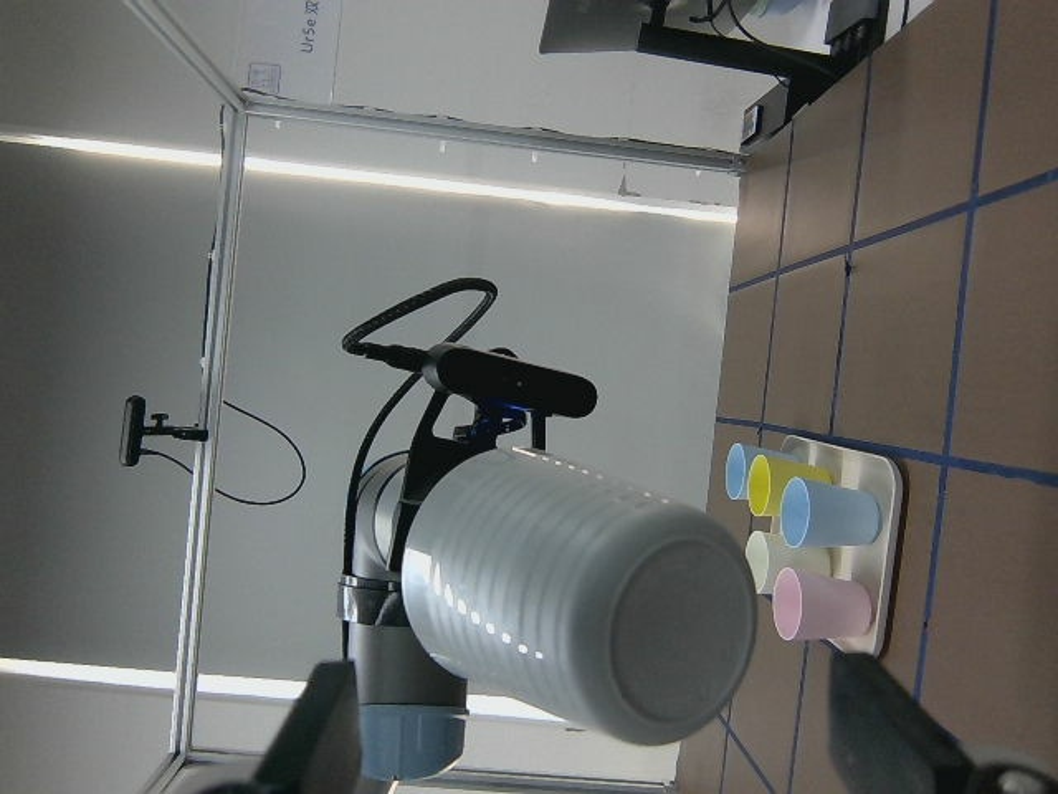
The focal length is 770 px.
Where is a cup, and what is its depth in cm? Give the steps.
Position in the image: (814, 607)
Edges: (772, 603), (870, 603)
Size in pixels = 870 - 772 = 98 px
Actual size: about 9.9 cm
Depth = focal length * actual size / size in pixels = 770 * 9.9 / 98 = 77.8 cm
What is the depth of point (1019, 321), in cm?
63.3
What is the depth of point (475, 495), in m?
0.25
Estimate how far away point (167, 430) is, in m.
1.39
